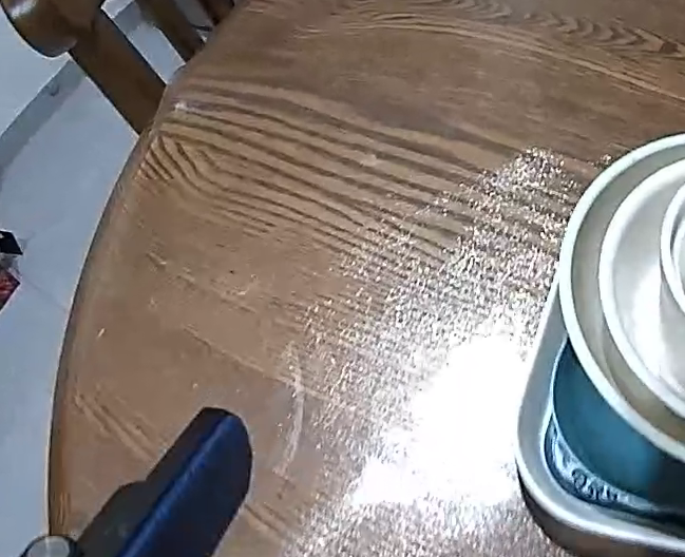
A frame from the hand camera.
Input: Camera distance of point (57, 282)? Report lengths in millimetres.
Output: About 1427 millimetres.
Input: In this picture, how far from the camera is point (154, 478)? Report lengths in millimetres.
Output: I'd say 98 millimetres.
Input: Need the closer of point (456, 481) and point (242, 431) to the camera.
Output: The closer one is point (242, 431).
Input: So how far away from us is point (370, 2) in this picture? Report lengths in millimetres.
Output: 423 millimetres or so.
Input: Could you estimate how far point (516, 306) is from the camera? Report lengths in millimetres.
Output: The camera is 279 millimetres from point (516, 306).
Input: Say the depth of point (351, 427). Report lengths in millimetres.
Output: Roughly 269 millimetres from the viewpoint.
